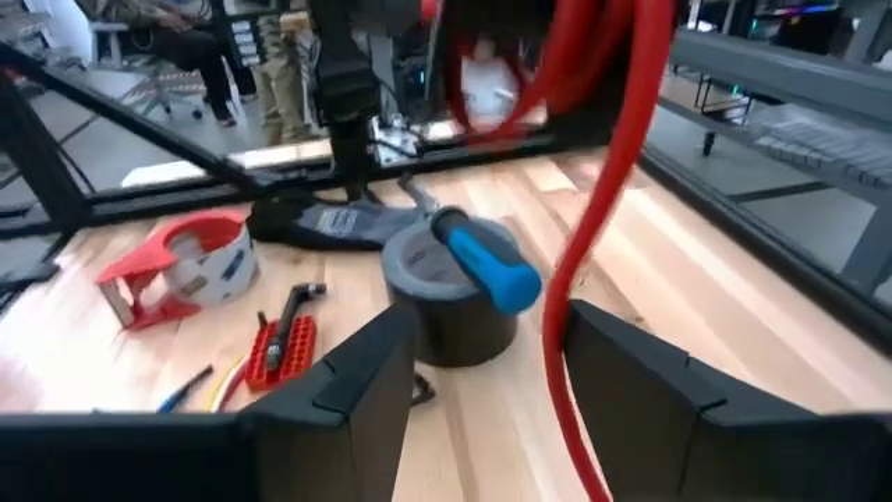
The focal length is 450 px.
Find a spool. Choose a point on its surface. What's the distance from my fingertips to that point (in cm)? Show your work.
Where the fingertips would meet: pixel (487, 324), depth ≈ 10.9 cm
Spool: pixel (466, 332), depth ≈ 32.3 cm
Ahead = object depth − fingertip depth = 32.3 − 10.9 = 21.4 cm
Right of the fingertips ≈ 0.5 cm
Down from the fingertips ≈ 4.2 cm
Total distance = √(ahead² + right² + down²) = √(21.4² + 0.5² + 4.2²) = 21.8 cm
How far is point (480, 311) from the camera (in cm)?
31.2
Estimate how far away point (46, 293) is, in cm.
47.3
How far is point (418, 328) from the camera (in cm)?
33.1
